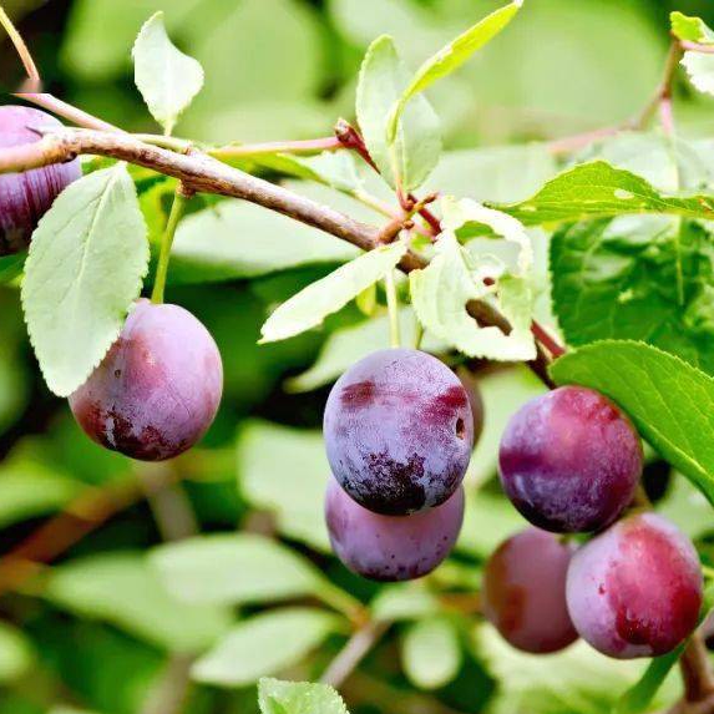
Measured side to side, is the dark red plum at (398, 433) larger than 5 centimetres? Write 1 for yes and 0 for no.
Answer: 0
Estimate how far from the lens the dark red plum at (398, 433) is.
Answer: 364 millimetres.
